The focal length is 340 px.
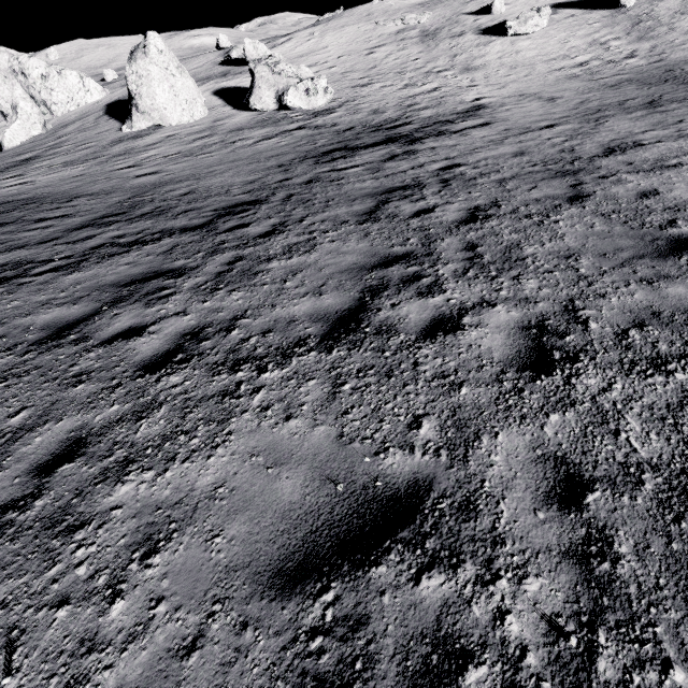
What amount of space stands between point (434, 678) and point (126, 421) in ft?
10.4

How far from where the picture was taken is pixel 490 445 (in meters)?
2.68

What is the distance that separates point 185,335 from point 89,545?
2550 millimetres

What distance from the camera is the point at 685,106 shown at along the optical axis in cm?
1186

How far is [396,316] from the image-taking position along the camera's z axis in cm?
424

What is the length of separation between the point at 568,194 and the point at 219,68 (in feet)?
136

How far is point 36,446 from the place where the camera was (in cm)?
321

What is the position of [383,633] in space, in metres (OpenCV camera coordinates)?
(0.21, 1.57, 1.86)

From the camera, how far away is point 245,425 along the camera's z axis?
3125mm

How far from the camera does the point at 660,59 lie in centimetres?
2220

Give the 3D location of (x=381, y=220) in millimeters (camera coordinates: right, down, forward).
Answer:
(765, -2540, 7098)

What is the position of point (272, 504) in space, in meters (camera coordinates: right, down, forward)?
(-0.52, 1.17, 2.50)

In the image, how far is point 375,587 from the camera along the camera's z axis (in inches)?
79.8

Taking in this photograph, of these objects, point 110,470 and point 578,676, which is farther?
point 110,470

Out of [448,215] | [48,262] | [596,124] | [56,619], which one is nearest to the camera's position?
[56,619]

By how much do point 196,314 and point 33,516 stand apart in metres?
2.84

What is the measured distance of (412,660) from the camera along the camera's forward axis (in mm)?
1764

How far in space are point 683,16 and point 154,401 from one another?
43.8 m

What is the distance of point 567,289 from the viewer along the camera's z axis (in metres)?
4.29

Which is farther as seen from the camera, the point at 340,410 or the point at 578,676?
the point at 340,410

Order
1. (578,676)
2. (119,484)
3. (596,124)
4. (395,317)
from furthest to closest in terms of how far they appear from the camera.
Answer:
1. (596,124)
2. (395,317)
3. (119,484)
4. (578,676)

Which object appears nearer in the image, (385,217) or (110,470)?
(110,470)

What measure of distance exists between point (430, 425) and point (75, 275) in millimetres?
7278
